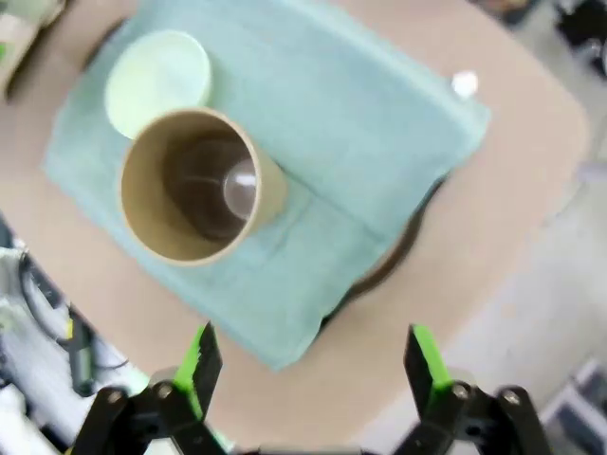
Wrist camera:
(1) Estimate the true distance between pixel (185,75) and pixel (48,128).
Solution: As the crow flies, pixel (185,75) to pixel (48,128) is 23.9 cm.
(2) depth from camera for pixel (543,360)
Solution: From the viewpoint of this photo, pixel (543,360) is 120.1 cm away.
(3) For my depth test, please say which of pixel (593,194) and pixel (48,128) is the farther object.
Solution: Between pixel (48,128) and pixel (593,194), the one that lies farther from the camera is pixel (593,194).
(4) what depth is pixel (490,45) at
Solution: Pixel (490,45) is at a depth of 29.5 cm.
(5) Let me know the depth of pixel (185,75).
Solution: The camera sees pixel (185,75) at a depth of 29.3 cm.
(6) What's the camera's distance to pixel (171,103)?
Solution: Along the camera's viewing axis, pixel (171,103) is 29.5 cm out.
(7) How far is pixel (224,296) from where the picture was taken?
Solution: Seen from the camera, pixel (224,296) lies at a depth of 33.6 cm.
